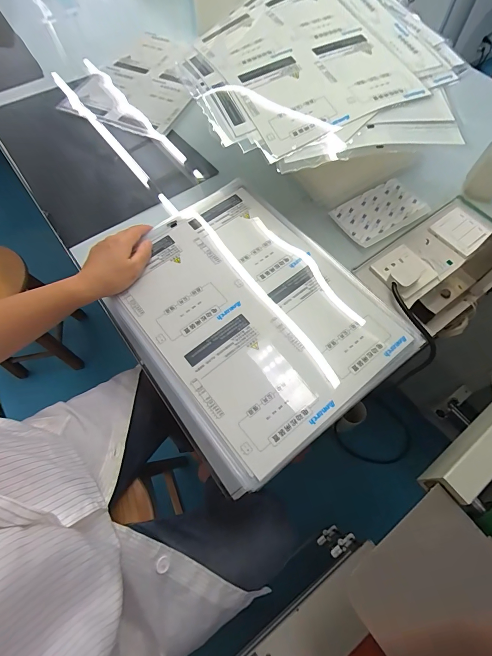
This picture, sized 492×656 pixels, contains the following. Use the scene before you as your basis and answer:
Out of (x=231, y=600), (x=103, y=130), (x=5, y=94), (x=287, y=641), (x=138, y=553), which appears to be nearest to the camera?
(x=138, y=553)

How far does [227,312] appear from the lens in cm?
47.1

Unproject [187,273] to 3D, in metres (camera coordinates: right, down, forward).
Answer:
(-0.087, -0.081, 0.502)

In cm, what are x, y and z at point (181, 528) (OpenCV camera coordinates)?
(-10.2, 31.6, 53.3)

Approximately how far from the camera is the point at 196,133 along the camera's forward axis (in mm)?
807

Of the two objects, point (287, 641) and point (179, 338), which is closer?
point (179, 338)

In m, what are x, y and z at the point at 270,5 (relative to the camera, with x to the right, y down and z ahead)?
(0.048, -0.638, 0.668)

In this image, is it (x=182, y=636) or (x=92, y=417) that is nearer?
(x=182, y=636)

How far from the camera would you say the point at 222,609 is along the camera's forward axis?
1.550ft

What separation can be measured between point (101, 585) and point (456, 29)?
9.206ft

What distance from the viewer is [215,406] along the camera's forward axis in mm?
416

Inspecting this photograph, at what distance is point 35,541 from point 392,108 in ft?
2.19

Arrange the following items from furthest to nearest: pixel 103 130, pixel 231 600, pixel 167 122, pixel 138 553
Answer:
pixel 103 130 → pixel 167 122 → pixel 231 600 → pixel 138 553

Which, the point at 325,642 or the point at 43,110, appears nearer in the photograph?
the point at 325,642

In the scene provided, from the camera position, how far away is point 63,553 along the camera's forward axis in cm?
25.0

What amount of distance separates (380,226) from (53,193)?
891mm

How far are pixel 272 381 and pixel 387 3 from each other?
0.74 metres

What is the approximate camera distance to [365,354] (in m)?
0.44

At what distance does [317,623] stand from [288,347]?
551mm

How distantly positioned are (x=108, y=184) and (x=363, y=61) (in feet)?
2.18

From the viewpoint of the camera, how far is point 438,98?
52.6 cm

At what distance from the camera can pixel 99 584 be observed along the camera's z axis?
0.852 ft

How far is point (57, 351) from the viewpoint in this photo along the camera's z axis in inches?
51.05
